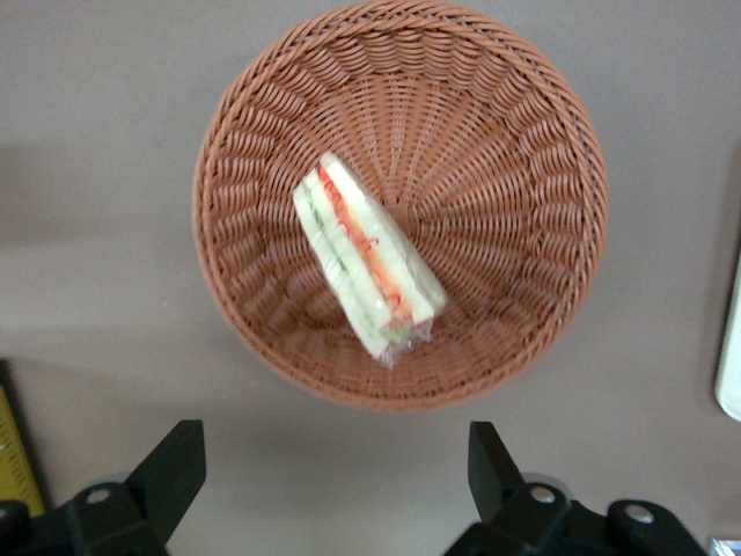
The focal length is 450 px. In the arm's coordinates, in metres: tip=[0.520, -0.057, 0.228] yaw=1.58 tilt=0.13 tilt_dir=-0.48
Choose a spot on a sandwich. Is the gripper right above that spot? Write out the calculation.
Sandwich: at (365, 272)
Spot straight below the gripper: (363, 318)
Error right in the picture ≈ 0.000 m
Error up in the picture ≈ 0.024 m
Picture right, in the arm's axes = (cos(yaw), sin(yaw)) = (cos(1.58), sin(1.58)) = (-0.009, 1.000)
Picture up, in the arm's axes = (-sin(yaw), cos(yaw)) = (-1.000, -0.009)
Move = error right * picture right + error up * picture up = 0.000 * (-0.009, 1.000) + 0.024 * (-1.000, -0.009) = (-0.024, 0.000) m
Goal = tip + move = (0.520, -0.057) + (-0.024, 0.000) = (0.496, -0.057) m
Length of the move = sqrt((-0.024)^2 + 0.000^2) = 0.024 m
Lined up (within 0.02 m)? 0.024 >= 0.02, so no
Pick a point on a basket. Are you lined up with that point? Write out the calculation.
Basket: at (510, 174)
Spot straight below the gripper: (363, 318)
Error right in the picture ≈ 0.106 m
Error up in the picture ≈ 0.079 m
Picture right, in the arm's axes = (cos(yaw), sin(yaw)) = (cos(1.58), sin(1.58)) = (-0.009, 1.000)
Picture up, in the arm's axes = (-sin(yaw), cos(yaw)) = (-1.000, -0.009)
Move = error right * picture right + error up * picture up = 0.106 * (-0.009, 1.000) + 0.079 * (-1.000, -0.009) = (-0.080, 0.105) m
Goal = tip + move = (0.520, -0.057) + (-0.080, 0.105) = (0.440, 0.048) m
Length of the move = sqrt((-0.080)^2 + 0.105^2) = 0.132 m
Lined up (within 0.02 m)? 0.132 >= 0.02, so no
